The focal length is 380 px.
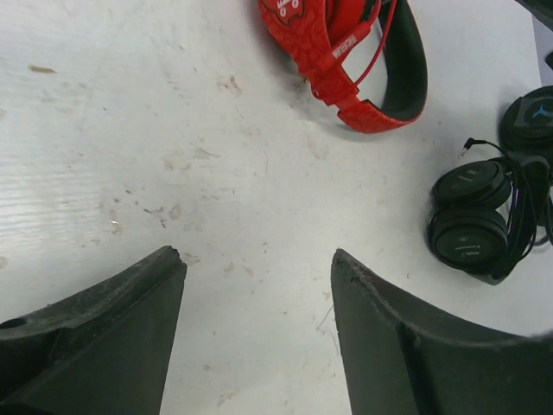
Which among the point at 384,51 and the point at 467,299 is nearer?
the point at 384,51

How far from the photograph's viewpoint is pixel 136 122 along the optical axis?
239mm

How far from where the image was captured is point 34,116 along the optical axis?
0.677 feet

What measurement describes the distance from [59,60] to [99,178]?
0.239 feet

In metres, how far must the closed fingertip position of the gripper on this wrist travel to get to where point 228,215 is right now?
0.12

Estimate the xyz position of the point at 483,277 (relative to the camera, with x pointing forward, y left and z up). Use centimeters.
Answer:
(40.7, -22.4, -7.5)

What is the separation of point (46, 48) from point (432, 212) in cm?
37.7

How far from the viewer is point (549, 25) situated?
0.783 ft

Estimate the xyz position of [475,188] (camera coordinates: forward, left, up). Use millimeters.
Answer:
(371, -196, 19)

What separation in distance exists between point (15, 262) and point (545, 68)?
0.82 metres

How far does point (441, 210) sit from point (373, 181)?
0.09 metres

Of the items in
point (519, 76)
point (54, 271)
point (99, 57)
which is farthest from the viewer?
point (519, 76)

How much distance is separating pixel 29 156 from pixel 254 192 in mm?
146

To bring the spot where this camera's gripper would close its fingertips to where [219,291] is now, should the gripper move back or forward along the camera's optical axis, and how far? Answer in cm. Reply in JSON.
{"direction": "forward", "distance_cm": 11.1}

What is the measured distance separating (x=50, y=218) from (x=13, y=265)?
0.03m

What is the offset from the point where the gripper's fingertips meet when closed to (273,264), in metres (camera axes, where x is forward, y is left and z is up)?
(0.139, -0.007, -0.025)

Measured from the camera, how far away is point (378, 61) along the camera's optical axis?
38.3 cm

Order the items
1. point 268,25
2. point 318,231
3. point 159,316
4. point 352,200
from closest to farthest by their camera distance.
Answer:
point 159,316
point 268,25
point 318,231
point 352,200

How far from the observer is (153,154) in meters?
0.24

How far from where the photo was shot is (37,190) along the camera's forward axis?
0.20 m

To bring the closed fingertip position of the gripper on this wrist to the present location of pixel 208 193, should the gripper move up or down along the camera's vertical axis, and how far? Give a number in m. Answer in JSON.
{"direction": "up", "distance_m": 0.029}

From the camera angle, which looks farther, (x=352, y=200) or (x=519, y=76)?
(x=519, y=76)

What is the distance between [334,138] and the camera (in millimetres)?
339

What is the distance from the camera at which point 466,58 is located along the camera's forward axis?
1.601 feet

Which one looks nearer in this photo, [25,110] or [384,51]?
[25,110]

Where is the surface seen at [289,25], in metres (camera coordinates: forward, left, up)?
(0.262, -0.009, 0.127)

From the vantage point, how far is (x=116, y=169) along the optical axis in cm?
22.9
